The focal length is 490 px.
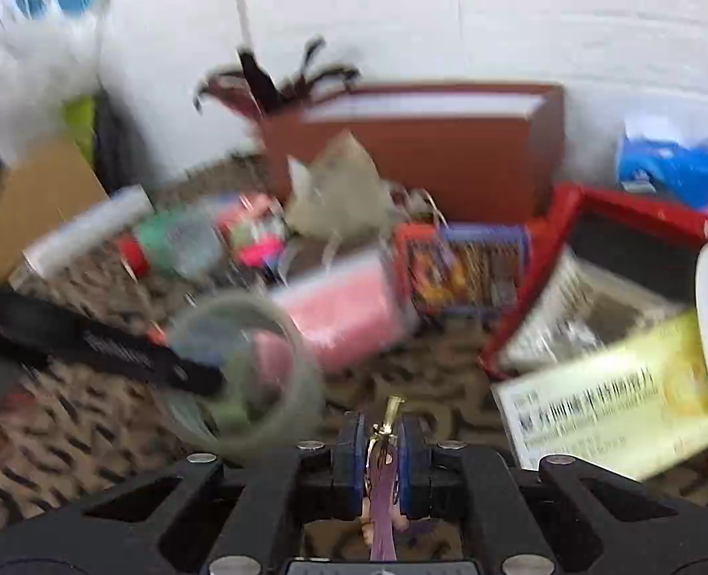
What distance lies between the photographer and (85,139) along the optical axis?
0.815 metres

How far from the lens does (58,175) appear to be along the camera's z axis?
729mm

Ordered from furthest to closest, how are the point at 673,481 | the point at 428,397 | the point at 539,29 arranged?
the point at 539,29 > the point at 428,397 > the point at 673,481

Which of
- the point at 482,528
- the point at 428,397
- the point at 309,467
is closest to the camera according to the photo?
the point at 482,528

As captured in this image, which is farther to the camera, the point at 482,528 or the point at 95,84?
the point at 95,84

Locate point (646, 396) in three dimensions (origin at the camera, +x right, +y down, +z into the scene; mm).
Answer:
(134, 50, 199)

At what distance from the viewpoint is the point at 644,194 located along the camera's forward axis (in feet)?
1.211

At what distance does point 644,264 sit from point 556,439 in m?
0.135

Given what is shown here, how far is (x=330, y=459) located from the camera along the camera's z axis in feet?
0.322

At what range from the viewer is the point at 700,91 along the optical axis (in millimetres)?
405

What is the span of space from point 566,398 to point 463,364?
0.101 metres

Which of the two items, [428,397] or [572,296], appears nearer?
[572,296]

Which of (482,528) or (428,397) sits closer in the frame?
(482,528)

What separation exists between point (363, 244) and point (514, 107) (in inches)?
11.22

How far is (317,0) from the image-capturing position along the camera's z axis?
0.583 meters

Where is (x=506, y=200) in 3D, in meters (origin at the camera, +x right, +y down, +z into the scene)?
(0.129, -0.075, 0.409)

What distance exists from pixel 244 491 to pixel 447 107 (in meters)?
0.575

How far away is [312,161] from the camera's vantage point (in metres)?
0.490

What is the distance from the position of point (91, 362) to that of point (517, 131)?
34.1cm

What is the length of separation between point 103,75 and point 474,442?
100.4 cm

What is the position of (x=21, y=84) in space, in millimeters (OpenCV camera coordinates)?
(-593, -361, 687)

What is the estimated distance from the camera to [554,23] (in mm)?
457

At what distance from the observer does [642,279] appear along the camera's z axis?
0.260 metres
